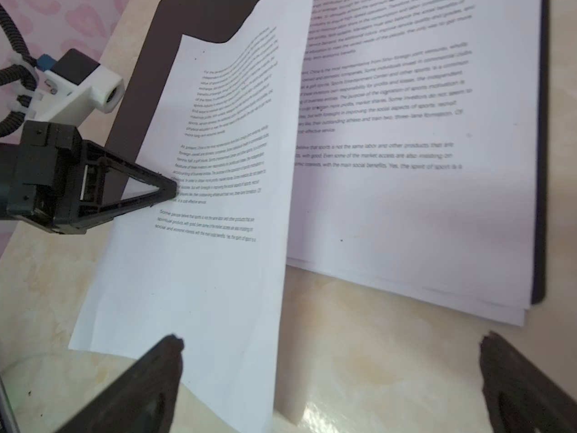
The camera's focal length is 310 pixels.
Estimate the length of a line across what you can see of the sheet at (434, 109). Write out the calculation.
True size ~ 15.7 cm
Opposite edges: (301, 105), (537, 113)
Size in pixels = sqrt((537 - 301)**2 + (113 - 105)**2) = 236 px
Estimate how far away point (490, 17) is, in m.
0.188
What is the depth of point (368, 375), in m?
0.166
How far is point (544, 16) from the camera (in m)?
0.175
